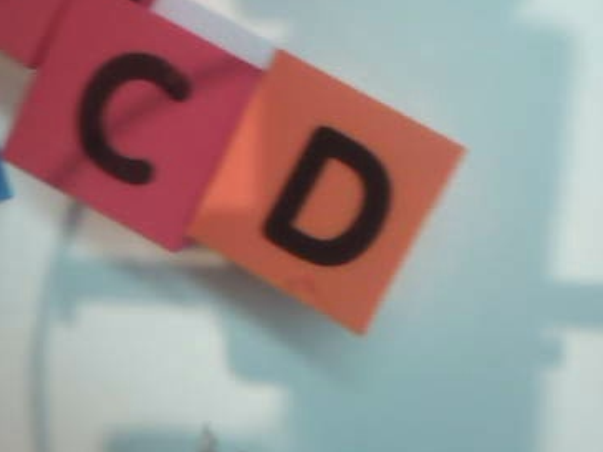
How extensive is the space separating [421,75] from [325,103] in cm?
5.6

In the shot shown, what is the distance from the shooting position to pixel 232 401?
0.778ft

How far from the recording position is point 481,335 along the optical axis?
22.4 centimetres

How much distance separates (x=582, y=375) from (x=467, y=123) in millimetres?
80

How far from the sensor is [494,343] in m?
0.224

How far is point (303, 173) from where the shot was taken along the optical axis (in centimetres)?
17.6

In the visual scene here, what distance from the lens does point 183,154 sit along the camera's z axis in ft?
0.591

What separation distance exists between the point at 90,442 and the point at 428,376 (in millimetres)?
110

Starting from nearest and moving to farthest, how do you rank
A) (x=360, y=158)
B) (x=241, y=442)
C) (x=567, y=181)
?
(x=360, y=158)
(x=567, y=181)
(x=241, y=442)

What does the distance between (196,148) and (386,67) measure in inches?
2.78

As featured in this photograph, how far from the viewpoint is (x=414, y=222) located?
0.571 feet

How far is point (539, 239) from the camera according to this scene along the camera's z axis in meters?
0.219

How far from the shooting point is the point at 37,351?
24.4cm

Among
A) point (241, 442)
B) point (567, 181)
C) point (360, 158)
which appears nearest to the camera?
point (360, 158)

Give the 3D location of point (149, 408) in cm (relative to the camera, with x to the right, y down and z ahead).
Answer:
(-4.8, 5.7, 24.1)

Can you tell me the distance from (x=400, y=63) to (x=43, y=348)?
144 millimetres

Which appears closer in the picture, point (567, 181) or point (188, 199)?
point (188, 199)

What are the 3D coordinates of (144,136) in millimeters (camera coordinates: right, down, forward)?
(-38, -22, 181)

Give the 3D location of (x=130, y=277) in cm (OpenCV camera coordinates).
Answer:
(-5.4, 1.6, 23.8)

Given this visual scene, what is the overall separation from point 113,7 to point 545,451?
0.173 metres

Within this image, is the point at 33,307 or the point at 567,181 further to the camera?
the point at 33,307

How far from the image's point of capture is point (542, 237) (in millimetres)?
219

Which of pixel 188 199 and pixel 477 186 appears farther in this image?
pixel 477 186
